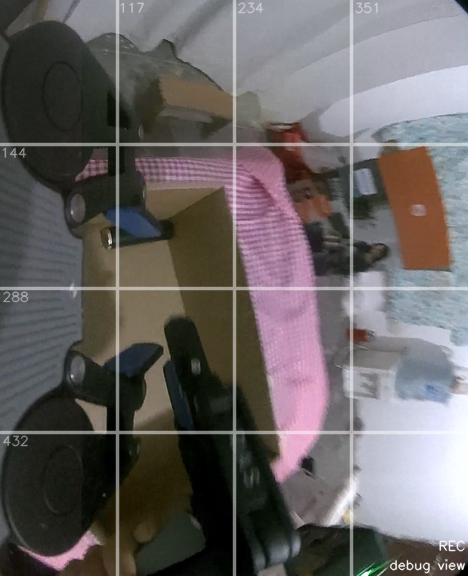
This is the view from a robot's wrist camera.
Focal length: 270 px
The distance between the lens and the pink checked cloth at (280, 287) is 17.1 inches.
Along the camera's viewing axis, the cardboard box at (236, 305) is 10.4 inches out.
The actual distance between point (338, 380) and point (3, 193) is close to 70.1 inches.
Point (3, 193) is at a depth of 1.4 inches.
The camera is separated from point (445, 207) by 44.0 inches.
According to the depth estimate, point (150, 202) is 8.3 inches from the camera.
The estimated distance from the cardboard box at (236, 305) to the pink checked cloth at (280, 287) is 7.3 inches.
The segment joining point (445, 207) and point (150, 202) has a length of 61.7 inches.
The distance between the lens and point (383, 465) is 62.8 inches.
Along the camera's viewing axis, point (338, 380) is 61.5 inches out.
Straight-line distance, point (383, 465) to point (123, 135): 95.5 inches.
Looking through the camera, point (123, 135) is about 2.9 inches away.
